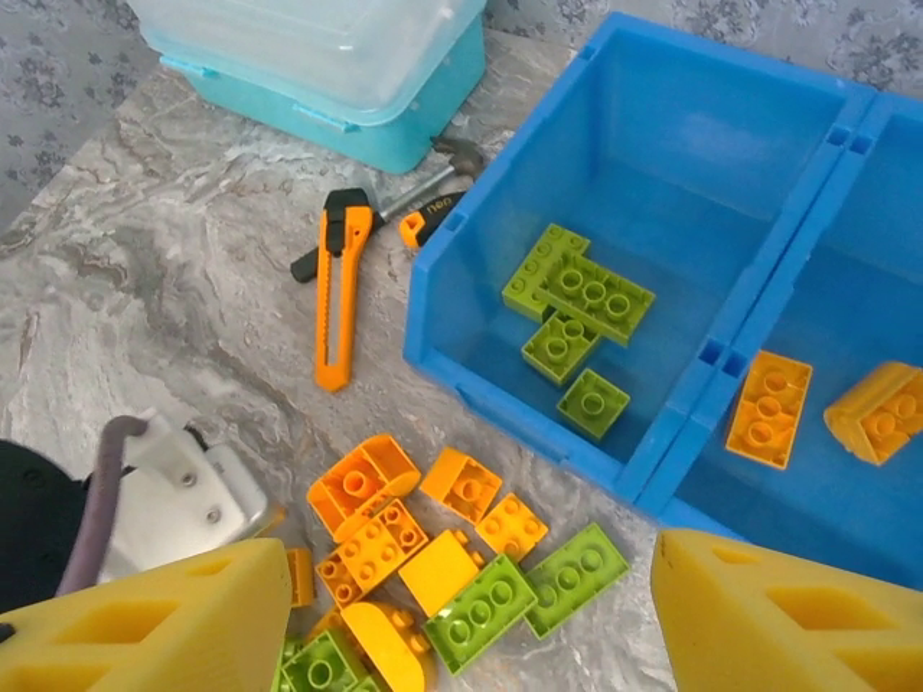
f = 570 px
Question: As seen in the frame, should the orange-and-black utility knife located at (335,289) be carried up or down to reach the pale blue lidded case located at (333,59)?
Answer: up

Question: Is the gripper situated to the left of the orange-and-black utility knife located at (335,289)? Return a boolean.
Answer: false

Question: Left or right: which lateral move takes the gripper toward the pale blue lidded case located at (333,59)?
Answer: left

